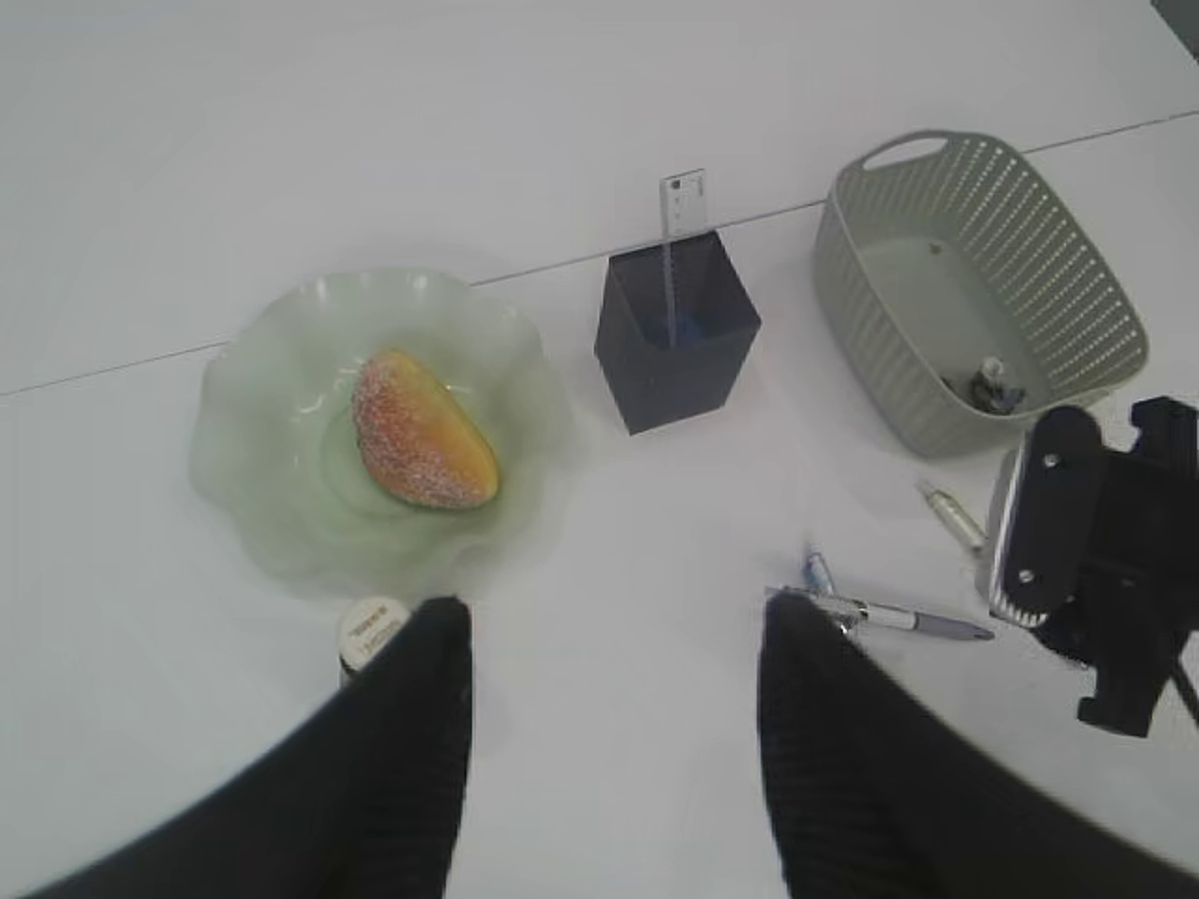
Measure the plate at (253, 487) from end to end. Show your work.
True span ≈ 21.8 cm
Endpoints: (241, 544), (525, 320)
Span in the image = √((525 - 241)² + (544 - 320)²) = 362 px
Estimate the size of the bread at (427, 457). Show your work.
True span ≈ 10.6 cm
Endpoints: (361, 371), (468, 509)
Span in the image = √((468 - 361)² + (509 - 371)²) = 175 px
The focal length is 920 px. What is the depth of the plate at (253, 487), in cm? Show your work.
Distance from the camera = focal length · true span / span in the image = 920 · 21.8 / 362 = 55.4 cm
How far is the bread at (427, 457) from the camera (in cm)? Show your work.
Distance from the camera = focal length · true span / span in the image = 920 · 10.6 / 175 = 55.7 cm
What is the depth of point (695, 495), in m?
0.608
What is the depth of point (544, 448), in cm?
57.1
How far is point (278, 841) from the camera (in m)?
0.068
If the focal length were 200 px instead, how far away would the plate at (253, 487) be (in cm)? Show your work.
Distance from the camera = focal length · true span / span in the image = 200 · 21.8 / 362 = 12.0 cm
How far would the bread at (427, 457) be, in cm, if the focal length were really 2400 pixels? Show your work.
Distance from the camera = focal length · true span / span in the image = 2400 · 10.6 / 175 = 145.4 cm
